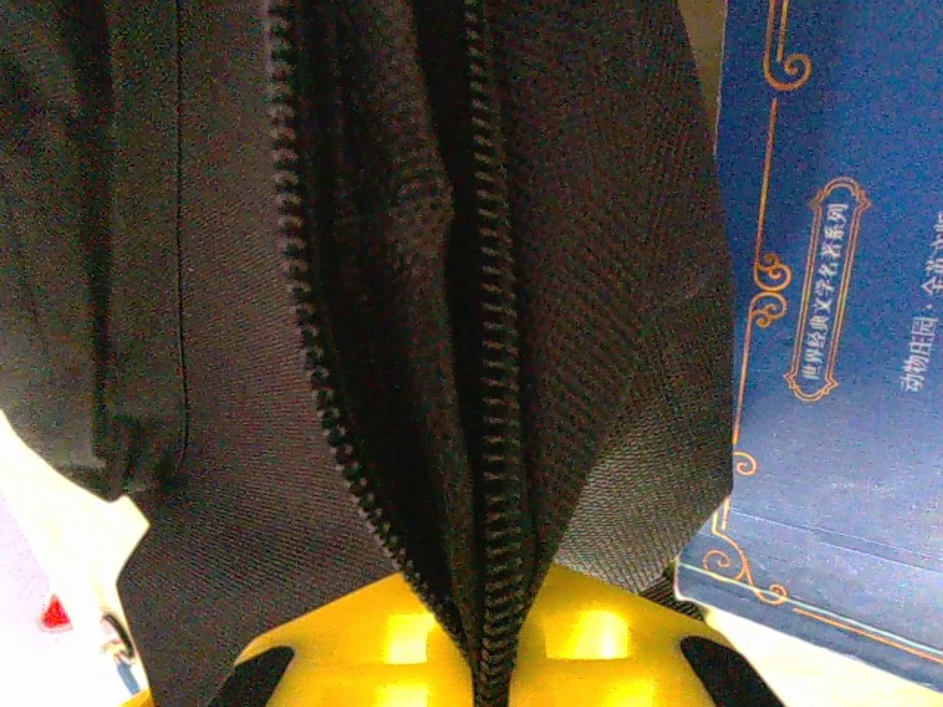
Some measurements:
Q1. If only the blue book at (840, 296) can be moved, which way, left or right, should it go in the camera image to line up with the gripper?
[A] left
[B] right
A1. A

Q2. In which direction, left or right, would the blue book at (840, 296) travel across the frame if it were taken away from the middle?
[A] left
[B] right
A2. B

